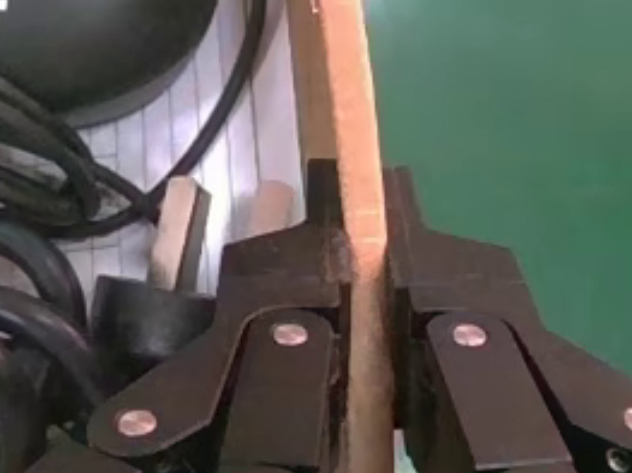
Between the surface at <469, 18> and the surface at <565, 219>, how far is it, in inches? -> ~8.4 inches
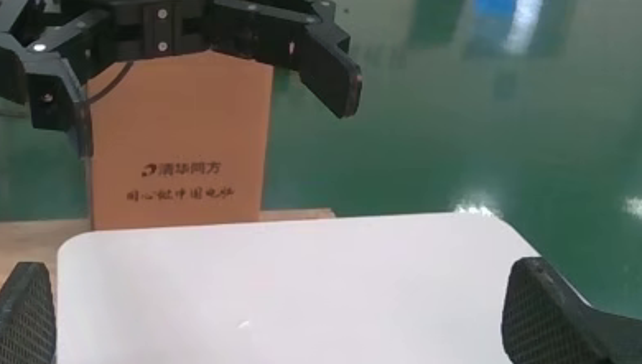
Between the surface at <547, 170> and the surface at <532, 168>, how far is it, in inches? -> ~1.8 inches
